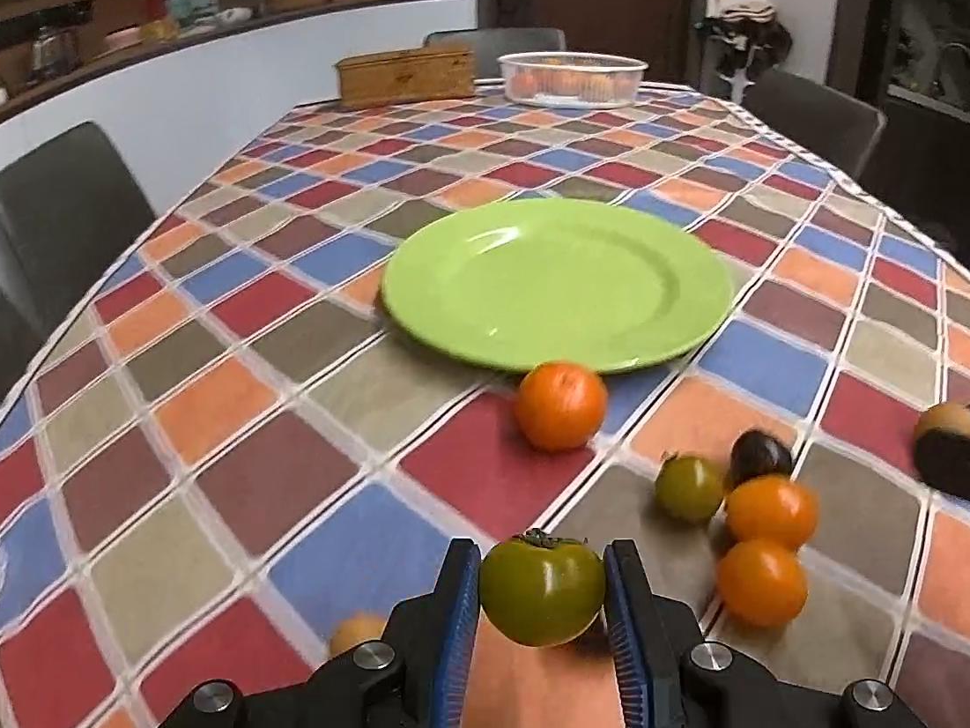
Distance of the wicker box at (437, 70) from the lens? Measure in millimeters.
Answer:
831 mm
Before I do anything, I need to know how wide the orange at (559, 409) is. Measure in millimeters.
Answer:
40 mm
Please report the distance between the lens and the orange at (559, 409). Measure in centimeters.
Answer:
22.9 cm
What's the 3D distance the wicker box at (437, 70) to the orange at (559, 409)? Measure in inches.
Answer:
35.1 in
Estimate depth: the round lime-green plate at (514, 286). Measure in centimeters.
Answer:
34.8 cm
